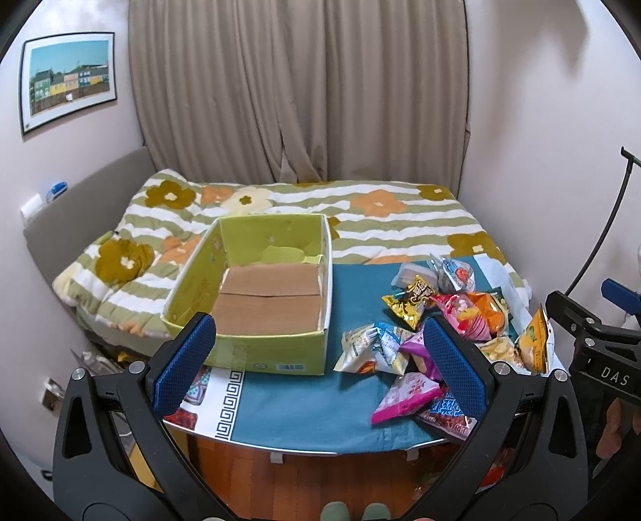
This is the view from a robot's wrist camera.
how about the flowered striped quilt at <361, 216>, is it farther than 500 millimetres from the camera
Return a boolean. True
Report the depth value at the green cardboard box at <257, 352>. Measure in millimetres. 310 millimetres
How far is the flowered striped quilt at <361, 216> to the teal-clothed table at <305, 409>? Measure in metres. 0.918 metres
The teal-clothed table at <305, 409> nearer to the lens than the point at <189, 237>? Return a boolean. True
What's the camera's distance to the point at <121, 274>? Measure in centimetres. 72.9 centimetres
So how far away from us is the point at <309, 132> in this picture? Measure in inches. 53.6 inches
